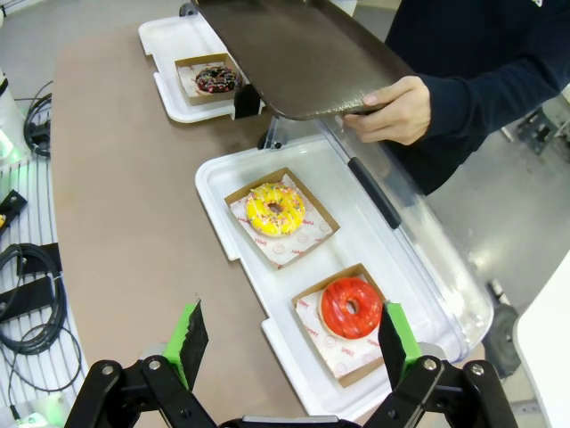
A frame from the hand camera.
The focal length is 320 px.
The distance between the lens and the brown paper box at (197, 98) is 59.8 cm.
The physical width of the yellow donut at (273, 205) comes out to 9.6 cm.
